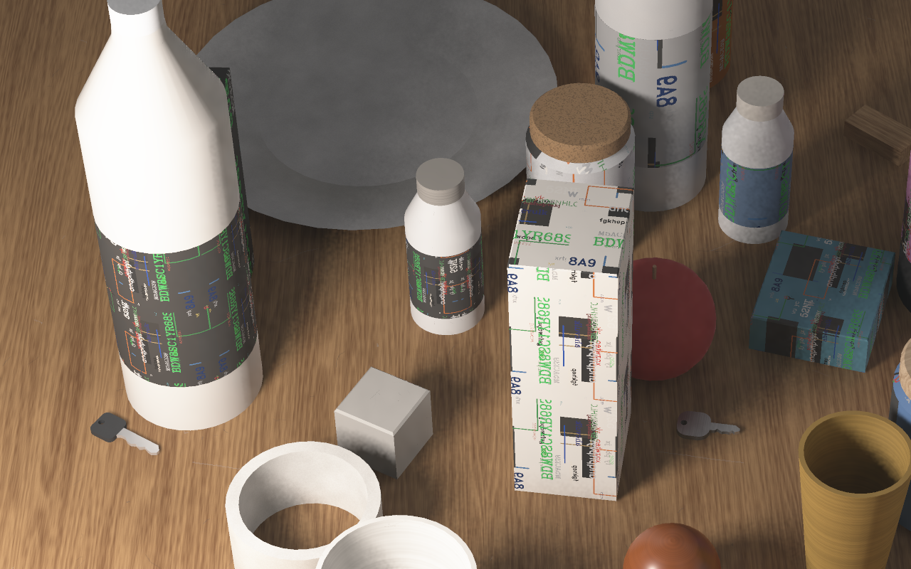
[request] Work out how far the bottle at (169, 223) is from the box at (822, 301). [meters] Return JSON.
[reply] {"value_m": 0.43}
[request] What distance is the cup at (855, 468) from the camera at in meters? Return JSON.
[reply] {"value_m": 1.53}
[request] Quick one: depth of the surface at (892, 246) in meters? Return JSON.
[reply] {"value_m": 1.75}
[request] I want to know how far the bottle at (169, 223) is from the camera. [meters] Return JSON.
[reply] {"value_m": 1.53}
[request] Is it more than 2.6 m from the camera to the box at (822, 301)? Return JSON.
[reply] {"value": false}
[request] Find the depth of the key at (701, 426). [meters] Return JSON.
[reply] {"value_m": 1.63}
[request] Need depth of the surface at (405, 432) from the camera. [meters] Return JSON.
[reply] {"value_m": 1.60}
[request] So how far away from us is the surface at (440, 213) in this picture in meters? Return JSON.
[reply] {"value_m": 1.64}
